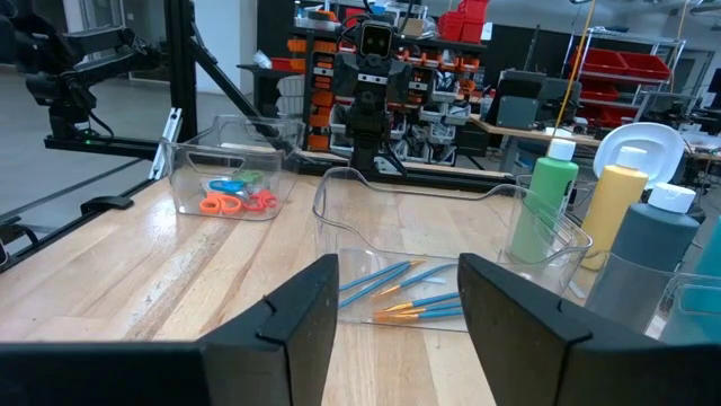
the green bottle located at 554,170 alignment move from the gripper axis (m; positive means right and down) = +0.225, +0.061
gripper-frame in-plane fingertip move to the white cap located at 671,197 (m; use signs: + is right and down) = +0.245, +0.044
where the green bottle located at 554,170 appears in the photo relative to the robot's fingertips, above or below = above
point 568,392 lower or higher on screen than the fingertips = lower
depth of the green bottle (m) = 0.443
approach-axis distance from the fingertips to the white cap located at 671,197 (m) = 0.185
